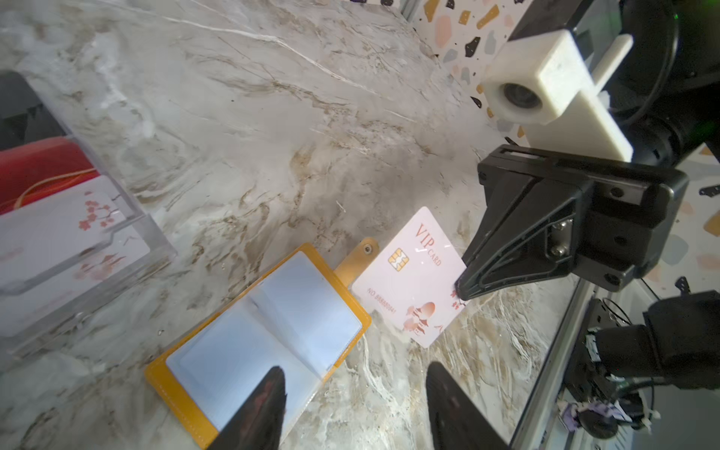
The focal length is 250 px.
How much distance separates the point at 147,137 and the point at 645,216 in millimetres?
385

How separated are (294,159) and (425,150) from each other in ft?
0.777

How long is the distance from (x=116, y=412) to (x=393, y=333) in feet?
0.735

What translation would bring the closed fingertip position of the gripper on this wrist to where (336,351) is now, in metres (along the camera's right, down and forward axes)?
(-0.016, 0.047, 0.137)

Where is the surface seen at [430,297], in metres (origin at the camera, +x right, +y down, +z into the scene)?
(0.046, 0.034, 0.154)

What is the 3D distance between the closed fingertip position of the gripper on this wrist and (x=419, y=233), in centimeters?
7.3

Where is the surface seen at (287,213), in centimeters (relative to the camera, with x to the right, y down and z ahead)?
(-7.4, -2.4, 27.8)

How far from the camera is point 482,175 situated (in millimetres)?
197

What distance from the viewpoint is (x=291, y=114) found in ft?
1.125

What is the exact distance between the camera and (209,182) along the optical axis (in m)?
0.257

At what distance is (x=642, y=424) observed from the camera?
1.200 ft

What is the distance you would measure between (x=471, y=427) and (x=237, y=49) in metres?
0.452

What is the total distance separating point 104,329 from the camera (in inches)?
7.15

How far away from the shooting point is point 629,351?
0.338 meters

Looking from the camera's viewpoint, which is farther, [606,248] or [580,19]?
[606,248]

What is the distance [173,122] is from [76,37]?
12.7 cm

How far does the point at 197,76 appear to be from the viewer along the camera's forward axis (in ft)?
1.005

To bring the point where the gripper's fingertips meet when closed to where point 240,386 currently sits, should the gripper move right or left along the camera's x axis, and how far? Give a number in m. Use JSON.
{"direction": "left", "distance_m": 0.086}

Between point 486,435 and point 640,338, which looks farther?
point 640,338

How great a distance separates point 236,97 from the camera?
0.317m

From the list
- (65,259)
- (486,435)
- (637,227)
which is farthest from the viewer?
(65,259)

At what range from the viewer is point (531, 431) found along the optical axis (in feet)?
0.962

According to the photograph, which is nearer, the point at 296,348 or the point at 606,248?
the point at 606,248

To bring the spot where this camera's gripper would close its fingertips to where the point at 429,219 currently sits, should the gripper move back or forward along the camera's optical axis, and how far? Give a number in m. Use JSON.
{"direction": "forward", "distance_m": 0.037}

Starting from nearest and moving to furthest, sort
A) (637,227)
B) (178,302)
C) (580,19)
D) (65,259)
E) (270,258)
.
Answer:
(580,19), (637,227), (65,259), (178,302), (270,258)

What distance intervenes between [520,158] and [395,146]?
0.251 metres

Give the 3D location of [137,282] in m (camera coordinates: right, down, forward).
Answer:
(-0.171, 0.033, 0.200)
